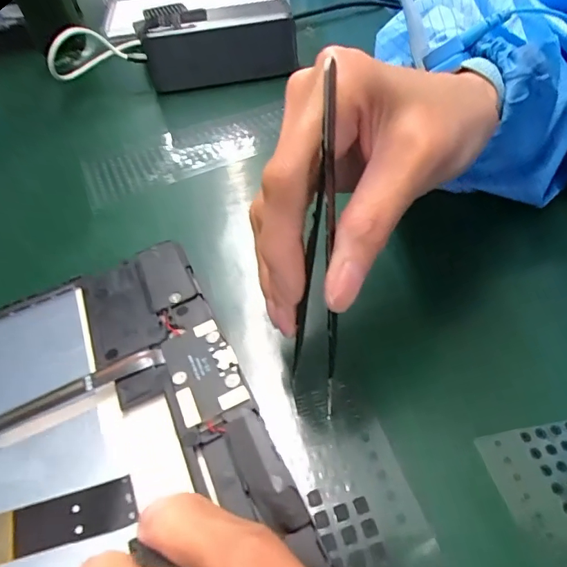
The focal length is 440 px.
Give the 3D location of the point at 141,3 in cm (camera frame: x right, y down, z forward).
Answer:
(-17.6, -34.7, 54.2)

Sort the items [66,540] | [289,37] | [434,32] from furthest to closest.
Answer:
[289,37] → [434,32] → [66,540]

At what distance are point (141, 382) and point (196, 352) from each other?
2.0 centimetres

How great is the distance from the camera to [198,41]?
0.365 metres

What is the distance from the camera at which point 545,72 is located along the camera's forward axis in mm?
173

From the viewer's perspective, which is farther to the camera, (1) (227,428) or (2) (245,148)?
(2) (245,148)

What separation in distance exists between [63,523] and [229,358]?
0.212 feet

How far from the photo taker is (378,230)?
0.440 feet

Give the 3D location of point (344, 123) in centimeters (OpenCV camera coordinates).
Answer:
(1.8, -4.8, 13.0)

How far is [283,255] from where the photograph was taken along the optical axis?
0.132 meters

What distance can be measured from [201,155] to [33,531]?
243 millimetres

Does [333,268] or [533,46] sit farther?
[533,46]

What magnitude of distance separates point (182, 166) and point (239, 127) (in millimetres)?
65

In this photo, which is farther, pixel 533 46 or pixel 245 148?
pixel 245 148

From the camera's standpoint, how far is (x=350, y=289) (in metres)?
0.136

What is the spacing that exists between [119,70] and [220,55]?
94 millimetres

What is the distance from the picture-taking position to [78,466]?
13.2cm

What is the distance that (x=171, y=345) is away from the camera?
15.4 cm

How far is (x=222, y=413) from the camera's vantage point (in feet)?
0.439

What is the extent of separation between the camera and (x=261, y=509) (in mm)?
114

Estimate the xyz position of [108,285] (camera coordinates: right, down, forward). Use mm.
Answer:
(-71, 1, 178)

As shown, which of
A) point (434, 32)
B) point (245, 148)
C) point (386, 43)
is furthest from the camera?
point (245, 148)
